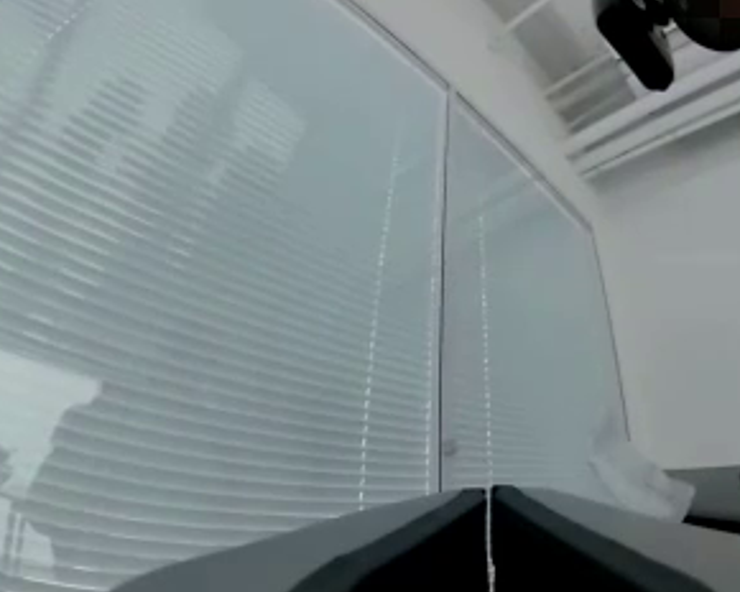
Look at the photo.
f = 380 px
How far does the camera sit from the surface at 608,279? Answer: ~1637 mm
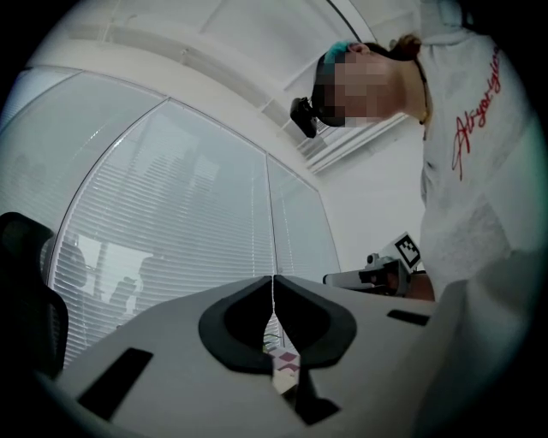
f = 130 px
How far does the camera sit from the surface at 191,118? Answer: ~773 mm
